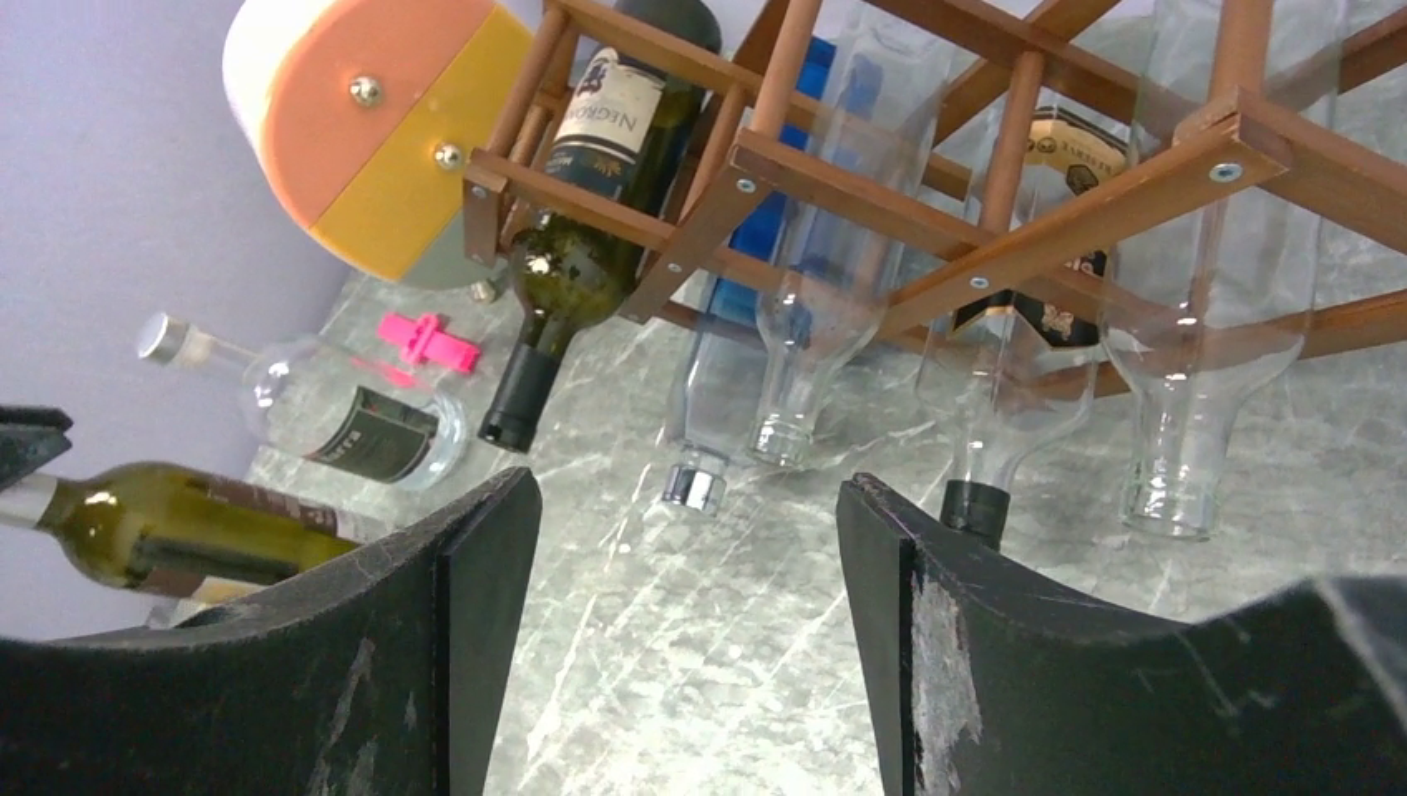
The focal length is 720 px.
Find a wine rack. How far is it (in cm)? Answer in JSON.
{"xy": [1243, 148], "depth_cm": 18.4}
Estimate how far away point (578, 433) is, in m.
0.571
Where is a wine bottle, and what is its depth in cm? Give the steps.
Pixel: (158, 526)
Endpoints: (169, 594), (189, 469)
Size in pixels = sqrt((189 - 169)**2 + (594 - 469)**2) = 127 px
Physical size ~ 7.2 cm
Distance from the camera = focal length * physical size / size in pixels = 720 * 7.2 / 127 = 40.8 cm
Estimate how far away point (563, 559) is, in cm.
53.3
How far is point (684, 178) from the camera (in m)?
0.438
